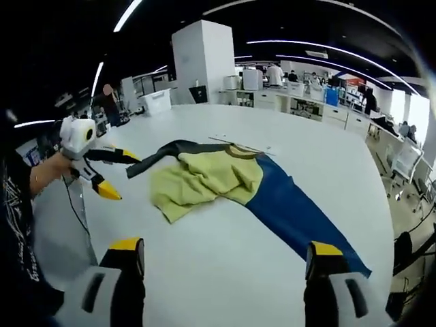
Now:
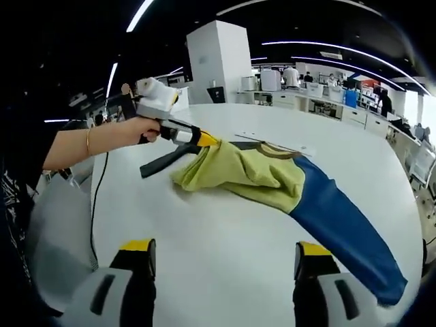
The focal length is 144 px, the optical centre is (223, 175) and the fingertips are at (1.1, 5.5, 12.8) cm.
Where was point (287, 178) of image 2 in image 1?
[244, 176]
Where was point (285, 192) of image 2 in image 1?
[244, 188]
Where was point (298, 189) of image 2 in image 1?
[253, 185]
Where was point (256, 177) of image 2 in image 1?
[220, 176]
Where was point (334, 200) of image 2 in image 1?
[290, 195]
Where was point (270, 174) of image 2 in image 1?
[231, 172]
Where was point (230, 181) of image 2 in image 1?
[199, 180]
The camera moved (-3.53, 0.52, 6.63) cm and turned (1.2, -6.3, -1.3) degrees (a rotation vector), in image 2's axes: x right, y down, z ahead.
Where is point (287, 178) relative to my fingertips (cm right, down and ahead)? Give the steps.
In image 1: (244, 176)
Lens distortion: too large to triangulate
Depth by eye ≈ 25.7 cm
Right of the camera ≈ 12.2 cm
Down from the camera ≈ 0.6 cm
Offset = (right, down, depth) − fingertips = (12.2, 0.6, 25.7) − (1.1, 5.5, 12.8) = (11.1, -4.9, 12.9) cm
Between the fingers? no
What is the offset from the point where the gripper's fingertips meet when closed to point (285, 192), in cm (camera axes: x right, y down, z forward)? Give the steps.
In image 1: (244, 188)
Lens distortion: too large to triangulate
Depth by eye ≈ 25.7 cm
Right of the camera ≈ 11.9 cm
Down from the camera ≈ 3.2 cm
Offset = (right, down, depth) − fingertips = (11.9, 3.2, 25.7) − (1.1, 5.5, 12.8) = (10.8, -2.3, 12.9) cm
Between the fingers? no
